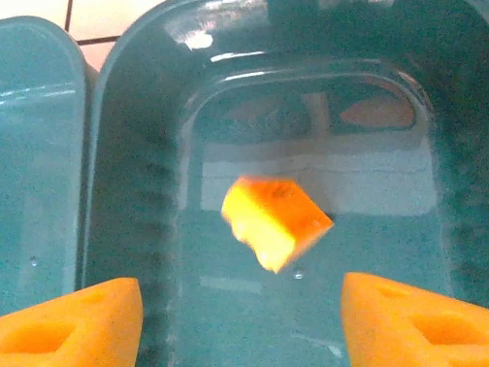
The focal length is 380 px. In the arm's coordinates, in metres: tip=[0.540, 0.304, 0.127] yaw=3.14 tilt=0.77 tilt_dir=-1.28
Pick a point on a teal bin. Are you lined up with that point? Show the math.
Teal bin: pixel (365, 82)
Where the gripper would land, going straight down: (295, 277)
Error right in the picture ≈ 0.043 m
Error up in the picture ≈ 0.095 m
Picture right, in the arm's axes = (cos(yaw), sin(yaw)) = (cos(3.14), sin(3.14)) = (-1.000, 0.002)
Picture up, in the arm's axes = (-sin(yaw), cos(yaw)) = (-0.002, -1.000)
Move = error right * picture right + error up * picture up = 0.043 * (-1.000, 0.002) + 0.095 * (-0.002, -1.000) = (-0.043, -0.095) m
Target = tip + move = (0.540, 0.304) + (-0.043, -0.095) = (0.497, 0.209) m
Distance to move = sqrt((-0.043)^2 + (-0.095)^2) = 0.104 m
Lined up (within 0.02 m)? 0.104 >= 0.02, so no
